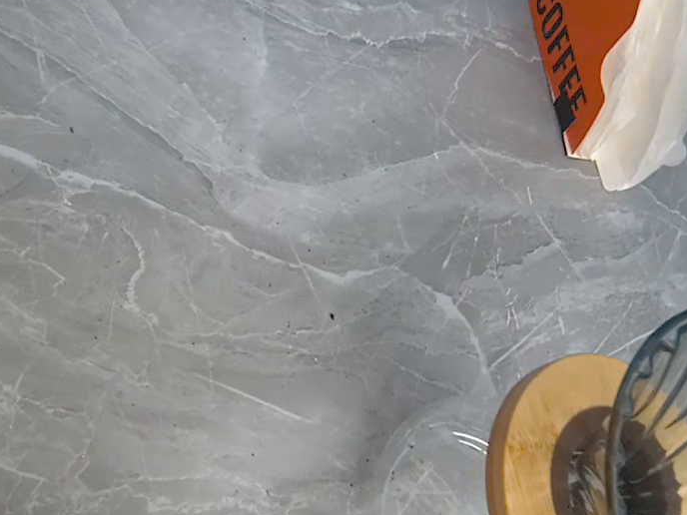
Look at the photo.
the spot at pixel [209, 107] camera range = 0.380 m
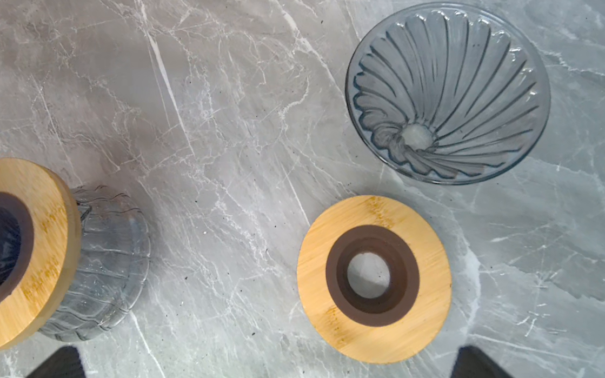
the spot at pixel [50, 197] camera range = 0.194 m
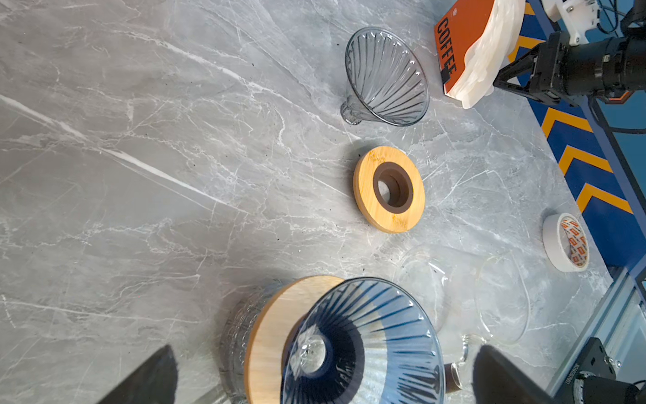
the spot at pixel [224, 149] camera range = 0.313 m
